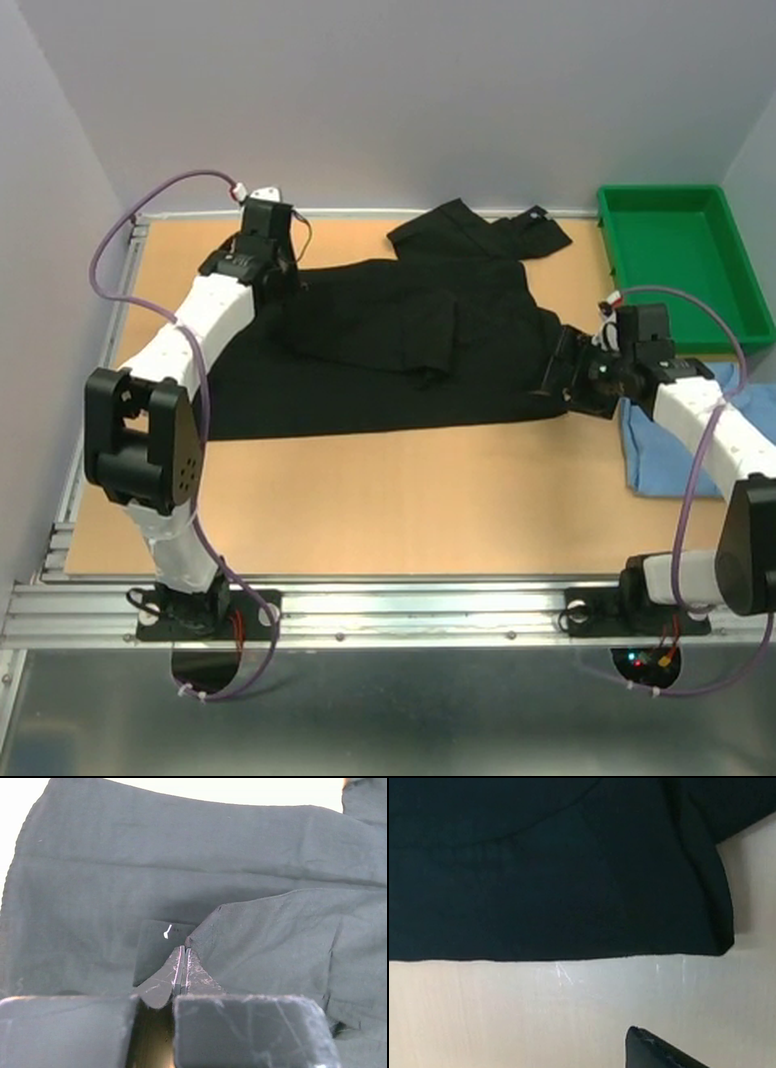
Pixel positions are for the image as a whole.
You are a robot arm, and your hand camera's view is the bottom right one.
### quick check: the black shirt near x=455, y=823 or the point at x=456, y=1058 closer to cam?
The black shirt near x=455, y=823

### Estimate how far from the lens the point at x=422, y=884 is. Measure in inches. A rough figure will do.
Approx. 10 in

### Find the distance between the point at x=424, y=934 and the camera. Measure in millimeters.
Approx. 249 mm

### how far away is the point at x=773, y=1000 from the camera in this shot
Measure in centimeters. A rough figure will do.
Approx. 19 cm

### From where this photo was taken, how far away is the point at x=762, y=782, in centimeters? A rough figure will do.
Approx. 17 cm

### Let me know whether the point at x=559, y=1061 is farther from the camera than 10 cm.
Yes

